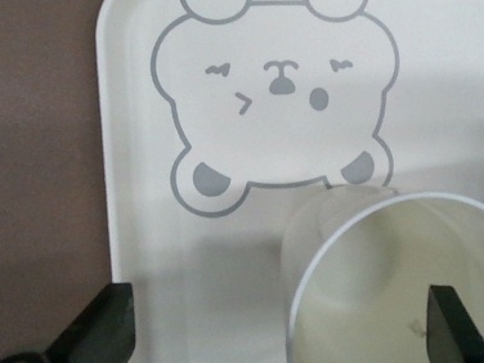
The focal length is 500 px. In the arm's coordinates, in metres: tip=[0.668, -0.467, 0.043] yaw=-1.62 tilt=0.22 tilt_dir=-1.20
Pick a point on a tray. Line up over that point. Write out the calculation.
Tray: at (460, 74)
Going straight down, the gripper lands at: (280, 312)
Gap right in the image ≈ 0.088 m
Gap up in the image ≈ 0.083 m
Image right, in the arm's axes = (cos(yaw), sin(yaw)) = (cos(-1.62), sin(-1.62)) = (-0.049, -0.999)
Image up, in the arm's axes = (-sin(yaw), cos(yaw)) = (0.999, -0.049)
Move = gap right × image right + gap up × image up = 0.088 × (-0.049, -0.999) + 0.083 × (0.999, -0.049) = (0.079, -0.092) m
Target = tip + move = (0.668, -0.467) + (0.079, -0.092) = (0.747, -0.559) m
Distance to move = √(0.079² + (-0.092)²) = 0.121 m
Lined up to begin with (within 0.02 m)? 0.121 ≥ 0.02, so no
